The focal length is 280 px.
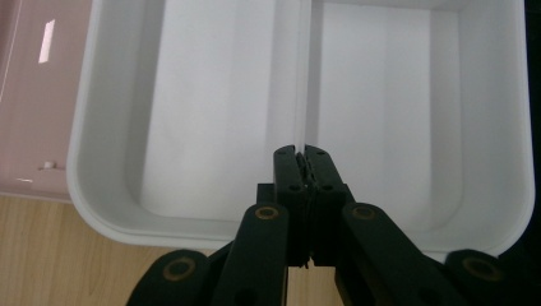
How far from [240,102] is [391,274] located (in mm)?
141

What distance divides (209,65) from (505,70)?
16.8cm

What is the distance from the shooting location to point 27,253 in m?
0.310

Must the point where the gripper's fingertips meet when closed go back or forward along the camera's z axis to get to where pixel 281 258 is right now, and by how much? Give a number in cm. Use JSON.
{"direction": "back", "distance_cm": 5.5}

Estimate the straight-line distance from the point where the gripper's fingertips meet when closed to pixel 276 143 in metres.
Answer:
0.061

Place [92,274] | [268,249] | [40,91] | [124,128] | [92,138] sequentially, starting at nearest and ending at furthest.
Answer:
[268,249]
[92,138]
[124,128]
[40,91]
[92,274]

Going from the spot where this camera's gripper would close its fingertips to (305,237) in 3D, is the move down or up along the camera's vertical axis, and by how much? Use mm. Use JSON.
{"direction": "down", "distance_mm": 18}

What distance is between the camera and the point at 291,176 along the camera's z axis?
0.089 meters

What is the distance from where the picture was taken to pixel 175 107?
174mm

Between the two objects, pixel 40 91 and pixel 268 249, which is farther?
pixel 40 91

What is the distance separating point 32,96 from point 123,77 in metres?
0.147

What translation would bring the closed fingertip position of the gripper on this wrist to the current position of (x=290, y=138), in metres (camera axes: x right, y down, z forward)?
(0.002, -0.017, 0.059)

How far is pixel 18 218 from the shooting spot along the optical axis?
0.316m

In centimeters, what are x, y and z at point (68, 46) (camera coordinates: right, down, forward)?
(-17.5, -9.2, 23.8)

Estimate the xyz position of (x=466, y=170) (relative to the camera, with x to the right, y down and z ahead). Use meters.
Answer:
(0.123, 0.011, 0.173)

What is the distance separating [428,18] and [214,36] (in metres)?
0.142

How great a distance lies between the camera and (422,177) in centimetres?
17.4

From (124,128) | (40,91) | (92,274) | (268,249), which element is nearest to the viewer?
(268,249)

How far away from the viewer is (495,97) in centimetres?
15.5

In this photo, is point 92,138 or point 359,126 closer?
point 92,138

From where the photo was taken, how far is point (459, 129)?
6.97 inches

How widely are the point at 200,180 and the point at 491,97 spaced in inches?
6.99

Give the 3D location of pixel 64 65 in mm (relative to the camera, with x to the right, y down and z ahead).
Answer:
(-177, -75, 236)

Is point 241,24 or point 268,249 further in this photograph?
point 241,24

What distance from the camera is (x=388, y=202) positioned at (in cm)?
17.2

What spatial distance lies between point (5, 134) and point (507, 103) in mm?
360

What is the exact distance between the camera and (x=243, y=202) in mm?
168
